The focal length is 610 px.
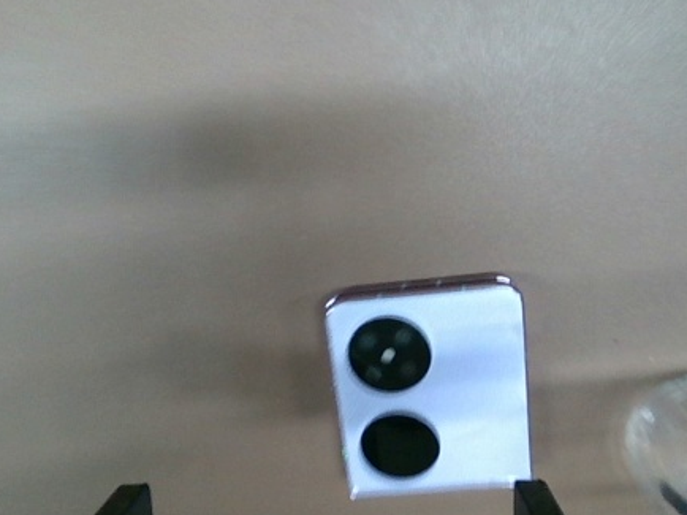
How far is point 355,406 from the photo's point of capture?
25.2 cm

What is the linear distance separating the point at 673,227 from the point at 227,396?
0.654 feet

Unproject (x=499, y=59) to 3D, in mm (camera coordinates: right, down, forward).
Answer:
(58, -73, 226)

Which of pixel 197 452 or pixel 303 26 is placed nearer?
pixel 303 26

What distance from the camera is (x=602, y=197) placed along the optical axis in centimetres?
23.4

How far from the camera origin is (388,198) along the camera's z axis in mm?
243

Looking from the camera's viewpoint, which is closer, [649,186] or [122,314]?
[649,186]

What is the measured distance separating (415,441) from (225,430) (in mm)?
86

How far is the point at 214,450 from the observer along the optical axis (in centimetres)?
28.0

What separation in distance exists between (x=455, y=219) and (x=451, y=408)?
7.7cm

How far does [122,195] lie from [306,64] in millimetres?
92

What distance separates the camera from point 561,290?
0.246 metres

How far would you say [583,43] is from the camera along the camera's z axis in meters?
0.221

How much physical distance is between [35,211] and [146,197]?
48mm

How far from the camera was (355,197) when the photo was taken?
244mm

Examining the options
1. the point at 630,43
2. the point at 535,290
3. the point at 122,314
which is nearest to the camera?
the point at 630,43

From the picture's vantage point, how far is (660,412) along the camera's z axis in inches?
10.04

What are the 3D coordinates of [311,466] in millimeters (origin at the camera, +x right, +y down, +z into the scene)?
(-15, 95, 278)

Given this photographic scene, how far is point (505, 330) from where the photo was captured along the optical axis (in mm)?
243

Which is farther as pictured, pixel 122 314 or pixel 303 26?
pixel 122 314

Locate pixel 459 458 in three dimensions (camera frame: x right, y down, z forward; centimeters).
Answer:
(4.9, 8.4, 25.3)

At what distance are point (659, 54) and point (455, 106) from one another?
0.077m

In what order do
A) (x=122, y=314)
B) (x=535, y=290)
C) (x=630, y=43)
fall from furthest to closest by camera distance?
1. (x=122, y=314)
2. (x=535, y=290)
3. (x=630, y=43)
